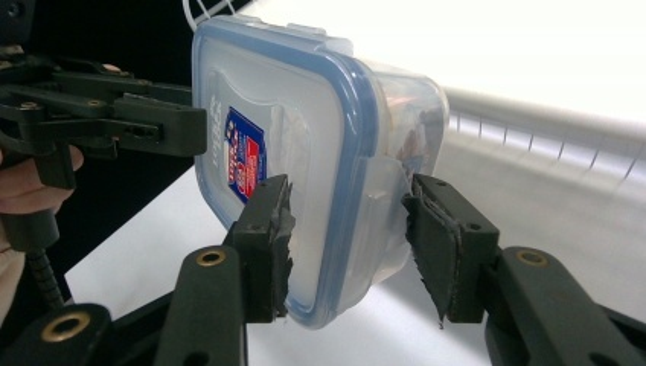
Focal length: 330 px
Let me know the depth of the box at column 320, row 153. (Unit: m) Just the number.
0.096
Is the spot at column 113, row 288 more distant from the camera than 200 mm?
Yes.
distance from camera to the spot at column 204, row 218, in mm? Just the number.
441
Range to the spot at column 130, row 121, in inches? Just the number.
5.8
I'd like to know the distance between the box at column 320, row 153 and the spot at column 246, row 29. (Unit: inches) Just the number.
2.9
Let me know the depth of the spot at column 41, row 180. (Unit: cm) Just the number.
16.2
